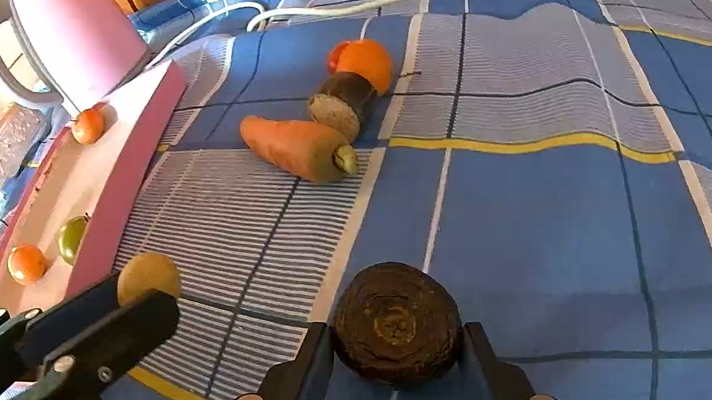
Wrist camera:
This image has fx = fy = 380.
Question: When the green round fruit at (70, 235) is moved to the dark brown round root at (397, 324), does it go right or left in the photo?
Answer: Right

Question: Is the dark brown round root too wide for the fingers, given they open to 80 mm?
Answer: No

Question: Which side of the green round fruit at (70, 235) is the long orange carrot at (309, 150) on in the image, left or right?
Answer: Right

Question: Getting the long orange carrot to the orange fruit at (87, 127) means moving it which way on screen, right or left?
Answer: Left

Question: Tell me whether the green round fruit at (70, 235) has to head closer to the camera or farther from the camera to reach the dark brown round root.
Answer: Closer

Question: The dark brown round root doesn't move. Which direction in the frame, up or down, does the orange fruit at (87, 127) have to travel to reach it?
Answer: Down

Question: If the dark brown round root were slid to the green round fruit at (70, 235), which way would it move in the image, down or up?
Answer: Up

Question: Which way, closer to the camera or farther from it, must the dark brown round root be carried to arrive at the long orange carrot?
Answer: Farther

